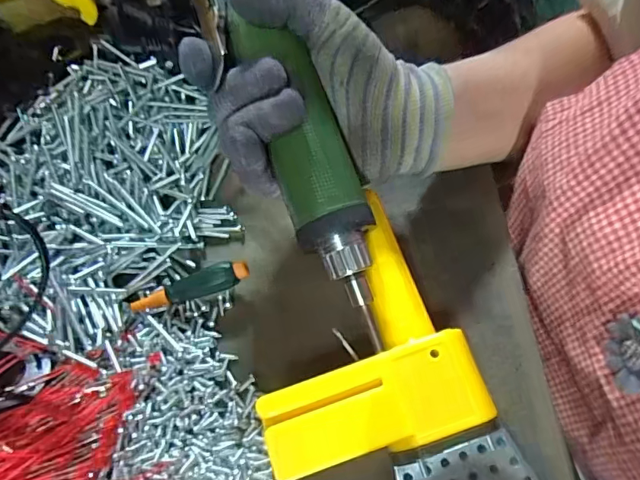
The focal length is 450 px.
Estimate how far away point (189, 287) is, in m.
0.28
